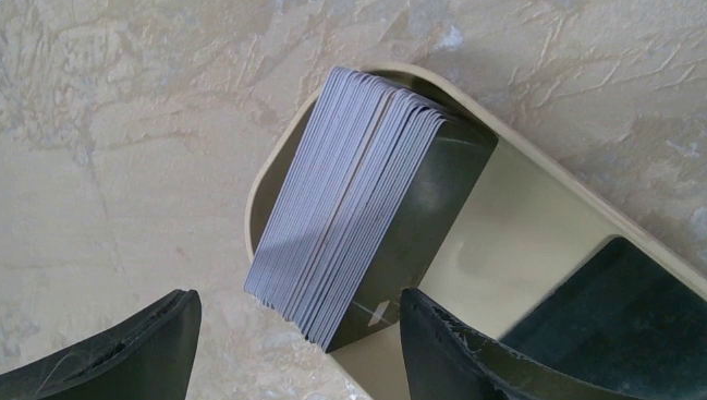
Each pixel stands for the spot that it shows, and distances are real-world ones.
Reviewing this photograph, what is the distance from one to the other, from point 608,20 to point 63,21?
0.945ft

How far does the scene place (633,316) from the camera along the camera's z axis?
0.539 feet

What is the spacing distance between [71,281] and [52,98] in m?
0.12

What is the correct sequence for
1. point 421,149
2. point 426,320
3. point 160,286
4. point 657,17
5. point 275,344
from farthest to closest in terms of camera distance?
point 160,286 > point 275,344 > point 657,17 > point 421,149 > point 426,320

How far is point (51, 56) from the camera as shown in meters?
0.28

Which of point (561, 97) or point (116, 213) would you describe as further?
point (116, 213)

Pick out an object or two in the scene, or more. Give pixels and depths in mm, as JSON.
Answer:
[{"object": "credit cards", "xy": [357, 205], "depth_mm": 144}, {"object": "tan oval tray", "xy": [551, 172], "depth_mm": 162}]

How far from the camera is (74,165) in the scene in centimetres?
28.4

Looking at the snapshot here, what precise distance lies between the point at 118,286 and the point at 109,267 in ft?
0.04

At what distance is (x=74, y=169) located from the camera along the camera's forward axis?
11.18 inches

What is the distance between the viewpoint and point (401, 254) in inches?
6.37

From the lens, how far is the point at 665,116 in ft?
0.53

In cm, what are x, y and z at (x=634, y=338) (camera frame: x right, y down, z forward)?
(9.6, 4.8, 16.5)

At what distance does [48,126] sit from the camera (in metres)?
0.29

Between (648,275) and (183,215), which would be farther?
(183,215)

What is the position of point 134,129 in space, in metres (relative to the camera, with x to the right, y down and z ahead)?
(-0.125, -0.040, 0.259)

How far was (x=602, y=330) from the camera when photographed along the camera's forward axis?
169 mm
